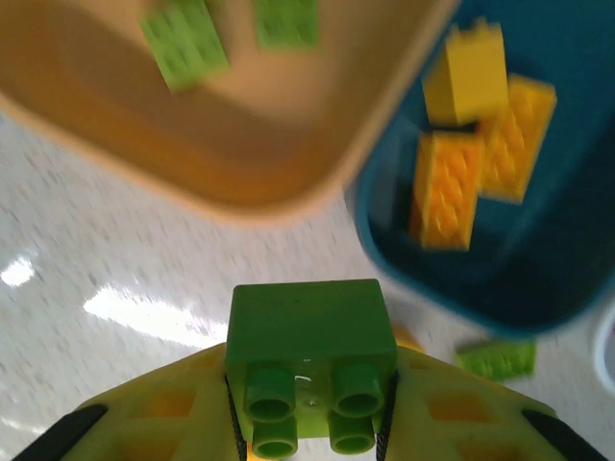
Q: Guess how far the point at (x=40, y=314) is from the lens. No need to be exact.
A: About 9 in
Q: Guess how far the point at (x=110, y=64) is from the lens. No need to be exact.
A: About 7 in
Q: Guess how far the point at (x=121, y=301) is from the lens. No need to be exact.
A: About 9 in
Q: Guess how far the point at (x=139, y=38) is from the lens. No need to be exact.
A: About 7 in
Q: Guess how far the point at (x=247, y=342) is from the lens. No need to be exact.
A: About 3 in
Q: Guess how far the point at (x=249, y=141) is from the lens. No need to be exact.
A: About 8 in
